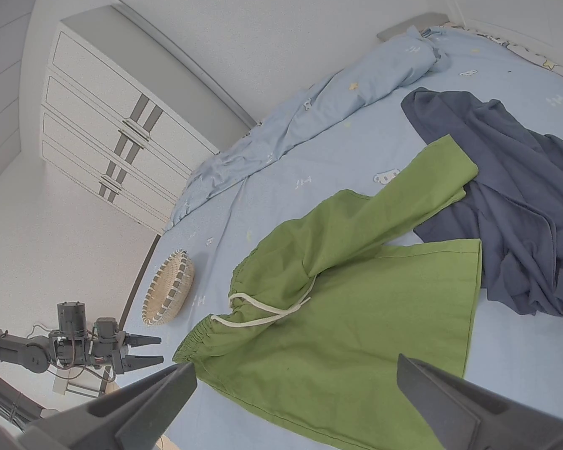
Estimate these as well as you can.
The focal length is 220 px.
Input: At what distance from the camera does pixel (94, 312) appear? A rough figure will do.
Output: About 8 ft
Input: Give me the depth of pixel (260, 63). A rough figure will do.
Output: About 5 ft
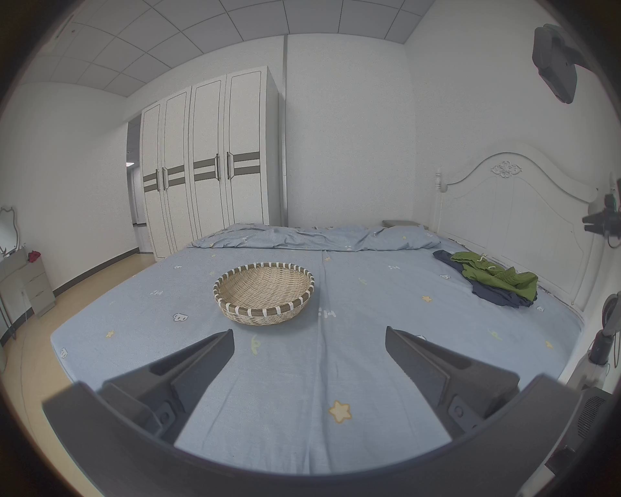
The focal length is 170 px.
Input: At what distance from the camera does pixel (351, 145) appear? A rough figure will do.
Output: About 5 ft
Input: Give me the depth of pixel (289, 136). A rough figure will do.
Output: About 5 ft
